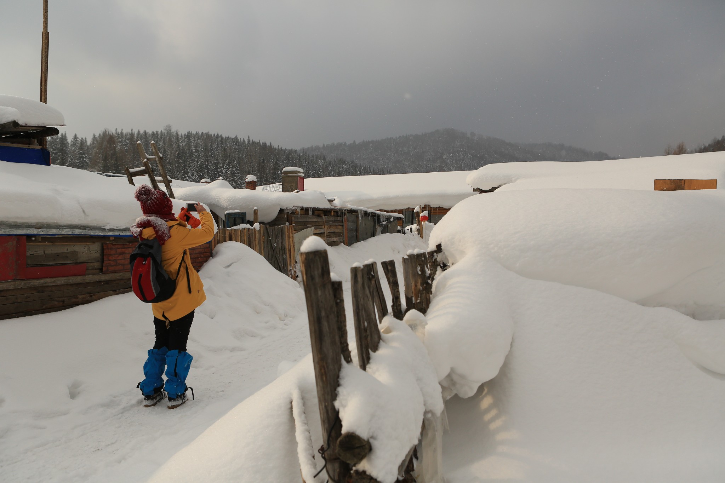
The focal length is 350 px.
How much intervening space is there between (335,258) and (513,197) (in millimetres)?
8140

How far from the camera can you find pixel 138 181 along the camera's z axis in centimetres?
2103

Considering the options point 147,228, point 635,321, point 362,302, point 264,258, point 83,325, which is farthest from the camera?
point 264,258

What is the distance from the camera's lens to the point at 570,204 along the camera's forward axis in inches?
130

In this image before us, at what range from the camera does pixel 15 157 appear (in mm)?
5789

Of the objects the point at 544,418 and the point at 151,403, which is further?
the point at 151,403

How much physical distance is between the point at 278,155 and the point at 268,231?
67.2m

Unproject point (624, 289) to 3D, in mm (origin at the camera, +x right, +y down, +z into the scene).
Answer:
(2076, 382, 2787)

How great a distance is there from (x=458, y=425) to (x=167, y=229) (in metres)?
2.99

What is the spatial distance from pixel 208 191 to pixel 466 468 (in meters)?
11.9

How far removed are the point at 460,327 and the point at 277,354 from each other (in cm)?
328

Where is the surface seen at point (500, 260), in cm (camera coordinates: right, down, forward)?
(120, 17, 305)

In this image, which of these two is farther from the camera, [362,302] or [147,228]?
[147,228]

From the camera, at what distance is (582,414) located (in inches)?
87.8

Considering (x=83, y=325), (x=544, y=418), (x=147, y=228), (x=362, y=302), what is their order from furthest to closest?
(x=83, y=325) > (x=147, y=228) > (x=544, y=418) > (x=362, y=302)

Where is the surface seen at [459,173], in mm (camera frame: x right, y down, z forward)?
(9700, -6810, 35219)

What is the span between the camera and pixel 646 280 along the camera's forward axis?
2781 millimetres

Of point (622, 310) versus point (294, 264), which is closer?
point (622, 310)

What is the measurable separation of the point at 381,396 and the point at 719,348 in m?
2.68

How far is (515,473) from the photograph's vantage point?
6.27 feet

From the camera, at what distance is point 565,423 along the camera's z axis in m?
2.20

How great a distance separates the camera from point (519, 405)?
2309 mm

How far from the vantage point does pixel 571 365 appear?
2.41m
